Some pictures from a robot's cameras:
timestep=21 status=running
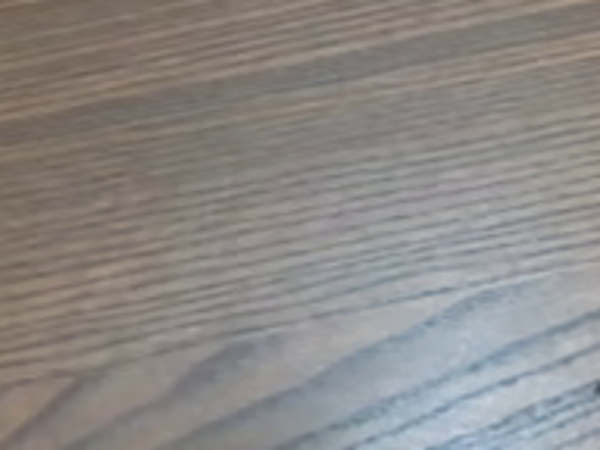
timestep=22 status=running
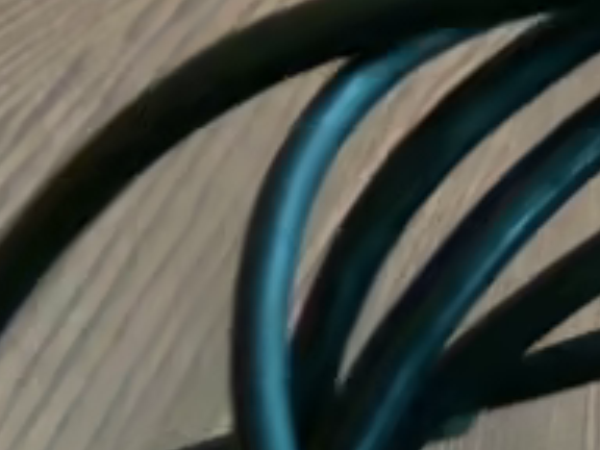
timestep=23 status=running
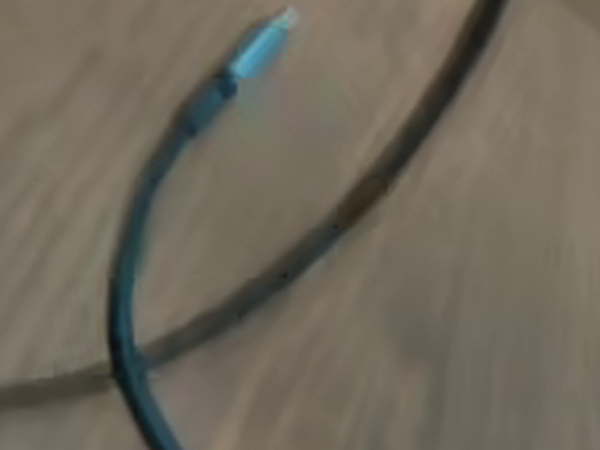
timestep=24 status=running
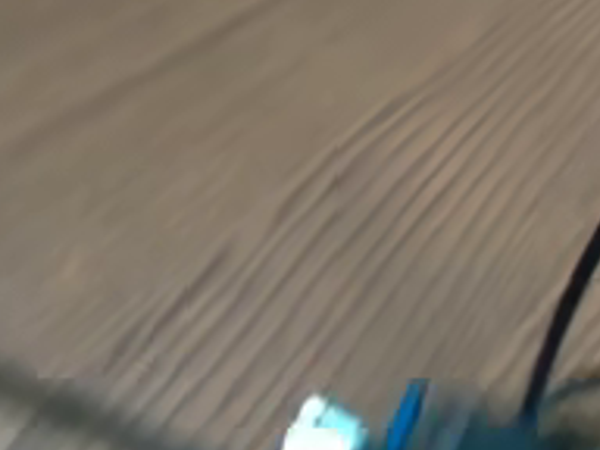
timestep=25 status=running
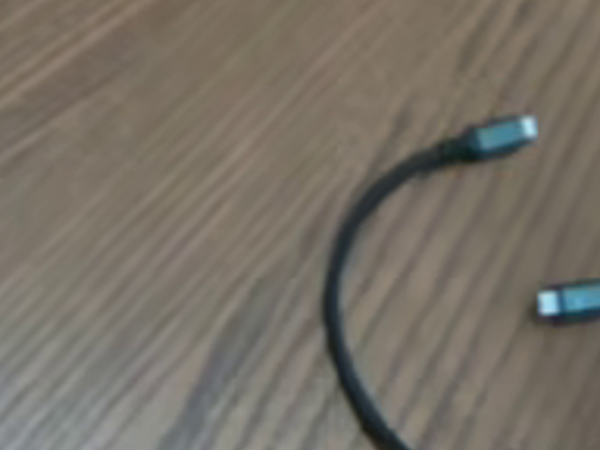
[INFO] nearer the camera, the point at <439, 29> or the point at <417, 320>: The point at <417, 320>
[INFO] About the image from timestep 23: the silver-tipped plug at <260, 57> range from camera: 50.9 cm
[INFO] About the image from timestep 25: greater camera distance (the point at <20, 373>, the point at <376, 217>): The point at <376, 217>
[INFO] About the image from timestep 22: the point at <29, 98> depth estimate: 37.2 cm
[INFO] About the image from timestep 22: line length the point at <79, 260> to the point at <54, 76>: 8.2 cm
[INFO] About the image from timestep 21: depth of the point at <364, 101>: 35.1 cm
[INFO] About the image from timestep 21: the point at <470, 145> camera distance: 34.5 cm
